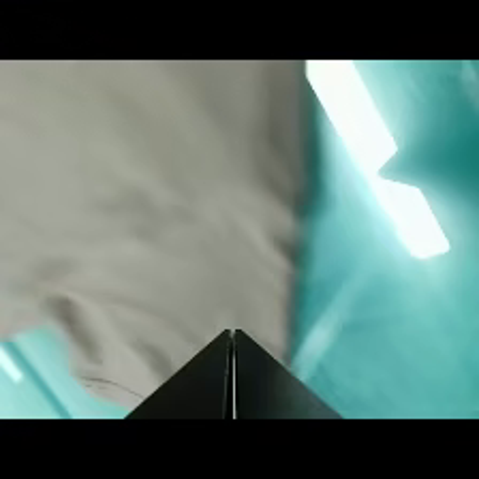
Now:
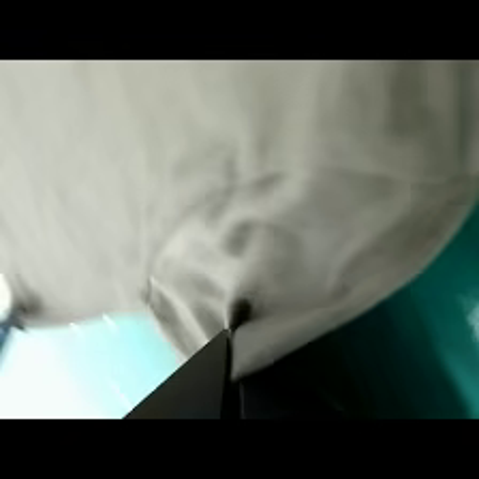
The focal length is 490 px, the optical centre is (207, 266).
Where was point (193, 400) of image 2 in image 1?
on the gripper
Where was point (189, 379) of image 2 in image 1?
on the gripper
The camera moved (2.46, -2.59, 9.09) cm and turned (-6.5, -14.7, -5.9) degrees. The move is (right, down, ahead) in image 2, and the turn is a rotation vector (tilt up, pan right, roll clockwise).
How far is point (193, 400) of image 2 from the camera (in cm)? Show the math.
Same point in image 1: it moves with the camera, so can't triangulate
Depth by eye ≈ 11.2 cm
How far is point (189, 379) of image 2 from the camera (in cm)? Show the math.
Same point in image 1: it moves with the camera, so can't triangulate
Depth by eye ≈ 12.3 cm
